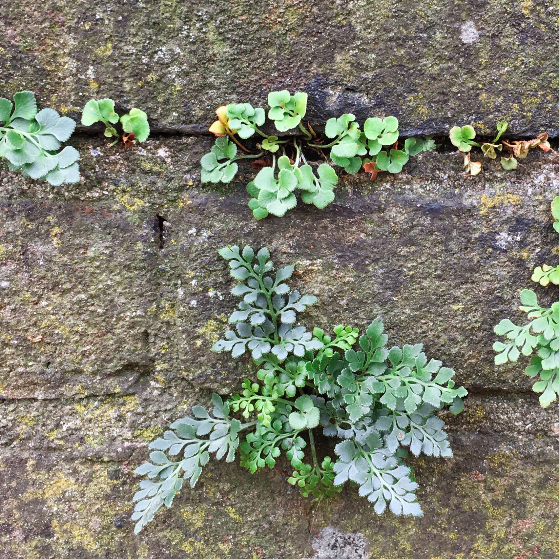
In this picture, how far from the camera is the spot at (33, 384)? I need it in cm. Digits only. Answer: 44.0
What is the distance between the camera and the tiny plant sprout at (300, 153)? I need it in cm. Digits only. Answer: 41.2
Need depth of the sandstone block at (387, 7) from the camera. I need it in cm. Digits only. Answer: 39.2
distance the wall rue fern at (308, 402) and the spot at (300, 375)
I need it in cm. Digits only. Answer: 1.4
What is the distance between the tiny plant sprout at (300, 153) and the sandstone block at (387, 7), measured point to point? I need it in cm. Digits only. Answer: 7.6
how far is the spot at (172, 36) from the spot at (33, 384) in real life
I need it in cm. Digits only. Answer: 18.4
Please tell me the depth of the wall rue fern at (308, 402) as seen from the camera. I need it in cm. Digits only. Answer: 41.9
